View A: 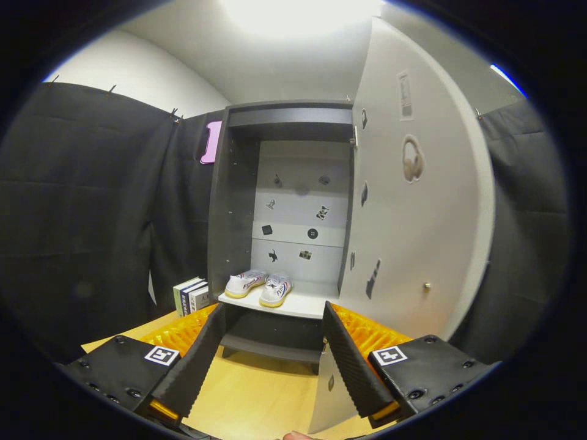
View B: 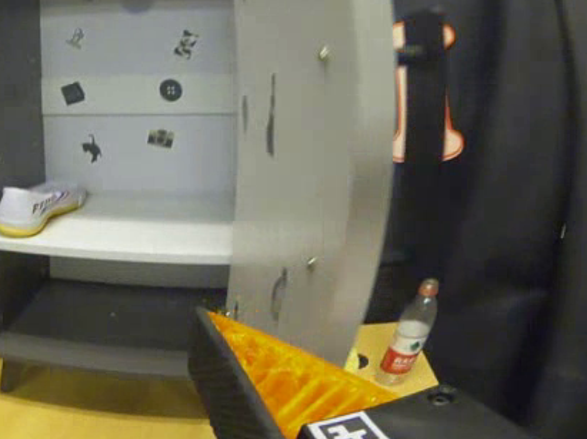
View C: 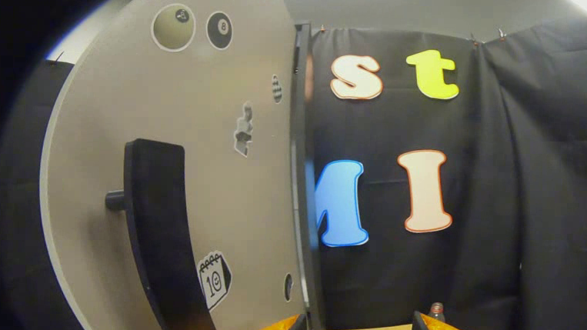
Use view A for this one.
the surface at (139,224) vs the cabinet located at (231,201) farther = The surface at (139,224).
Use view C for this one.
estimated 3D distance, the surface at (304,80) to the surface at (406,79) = 56.7 cm.
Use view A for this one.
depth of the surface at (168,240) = 95.6 cm.
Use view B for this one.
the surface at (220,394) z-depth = 13.0 cm.
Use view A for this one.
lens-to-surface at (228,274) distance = 55.7 cm.
